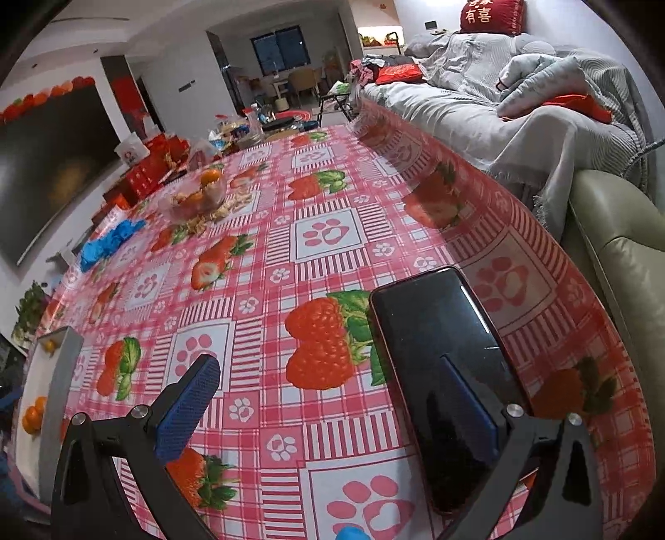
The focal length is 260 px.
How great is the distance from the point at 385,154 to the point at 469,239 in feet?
0.74

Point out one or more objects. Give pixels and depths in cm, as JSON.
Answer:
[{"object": "black phone", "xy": [441, 366], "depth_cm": 10.4}]

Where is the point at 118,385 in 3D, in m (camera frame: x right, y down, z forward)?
(-0.222, 0.109, 0.191)

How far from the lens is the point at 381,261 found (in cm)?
21.9

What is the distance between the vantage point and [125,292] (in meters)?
0.30

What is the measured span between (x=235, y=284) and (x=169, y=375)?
0.11 m

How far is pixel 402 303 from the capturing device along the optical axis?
0.17m

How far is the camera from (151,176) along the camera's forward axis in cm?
180.2

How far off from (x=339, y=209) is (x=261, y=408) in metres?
0.22

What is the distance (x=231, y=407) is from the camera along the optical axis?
16.0cm

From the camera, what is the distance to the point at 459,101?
891 mm

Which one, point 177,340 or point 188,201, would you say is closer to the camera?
point 177,340

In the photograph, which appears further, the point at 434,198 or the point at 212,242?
the point at 212,242

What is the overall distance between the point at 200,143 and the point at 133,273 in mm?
623

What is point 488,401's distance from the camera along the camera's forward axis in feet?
0.22

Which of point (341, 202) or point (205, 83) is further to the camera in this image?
point (205, 83)

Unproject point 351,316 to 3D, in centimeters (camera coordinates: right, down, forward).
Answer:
(1.9, 2.4, 19.0)

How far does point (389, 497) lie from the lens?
4.01 inches
